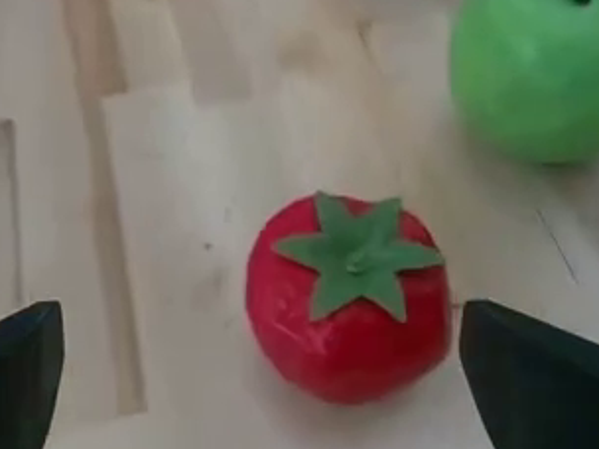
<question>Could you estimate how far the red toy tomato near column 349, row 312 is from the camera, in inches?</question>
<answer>7.0 in</answer>
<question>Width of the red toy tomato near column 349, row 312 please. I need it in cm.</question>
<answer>5.8 cm</answer>
